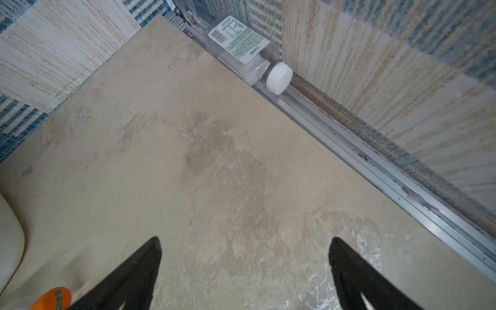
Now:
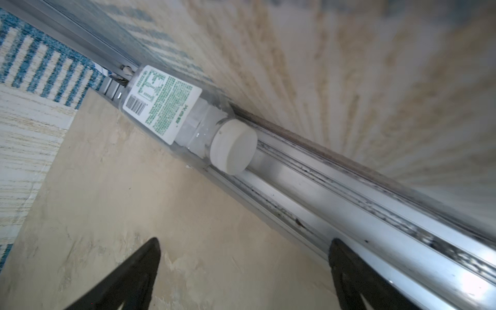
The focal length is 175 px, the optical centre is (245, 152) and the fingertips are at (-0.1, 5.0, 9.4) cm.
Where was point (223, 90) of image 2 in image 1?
[282, 46]
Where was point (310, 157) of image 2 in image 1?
[311, 104]
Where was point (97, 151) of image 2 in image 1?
[165, 60]
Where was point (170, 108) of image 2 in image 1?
[246, 45]
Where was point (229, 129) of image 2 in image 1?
[283, 65]
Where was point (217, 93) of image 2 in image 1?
[276, 47]
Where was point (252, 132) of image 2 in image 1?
[291, 74]
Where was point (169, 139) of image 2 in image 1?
[245, 61]
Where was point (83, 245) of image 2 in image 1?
[145, 117]
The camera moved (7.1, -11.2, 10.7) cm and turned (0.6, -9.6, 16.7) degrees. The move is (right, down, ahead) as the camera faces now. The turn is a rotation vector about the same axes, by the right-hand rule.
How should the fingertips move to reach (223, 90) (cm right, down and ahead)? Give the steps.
Same point in image 1: (282, 46)
Lens distortion: small
With the camera's turn undone = (282, 46) rotated by (-0.6, 9.6, -16.7) degrees = (280, 34)
Shift in x = 280 - 223 = 57 px
Pixels from centre = 280 - 245 = 35 px
Depth = (focal length * move right - pixels from centre * move ahead) / shift = (175 * 7.1 - 35 * 10.7) / 57 = (1242.5 - 374.5) / 57 = 868 / 57 = 15.2 cm
Right of the camera ≈ -1.9 cm
Down from the camera ≈ -5.1 cm
Offset = (right, down, depth) - fingertips = (-1.9, -5.1, 15.2) - (-0.1, 5.0, 9.4) = (-1.8, -10.1, 5.8) cm
Would the fingertips close on that exact spot? no
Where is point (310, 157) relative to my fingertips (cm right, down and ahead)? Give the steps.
Same point in image 1: (311, 104)
Lens distortion: small
With the camera's turn undone = (311, 104) rotated by (-0.6, 9.6, -16.7) degrees = (328, 80)
Shift in y = 80 - 157 = -77 px
Pixels from centre = 80 - 152 = -72 px
Depth = (focal length * move down - pixels from centre * move ahead) / shift = (175 * (-11.2) - (-72) * 10.7) / (-77) = (-1960 - (-770.4)) / (-77) = -1189.6 / (-77) = 15.4 cm
Right of the camera = (x - centre x) * depth / focal length = (310 - 245) * 15.4 / 175 = 5.7 cm
Down from the camera = (y - centre y) * depth / focal length = (157 - 152) * 15.4 / 175 = 0.4 cm
Offset = (right, down, depth) - fingertips = (5.7, 0.4, 15.4) - (-0.1, 5.0, 9.4) = (5.8, -4.6, 6.0) cm
Would the fingertips close on that exact spot? no
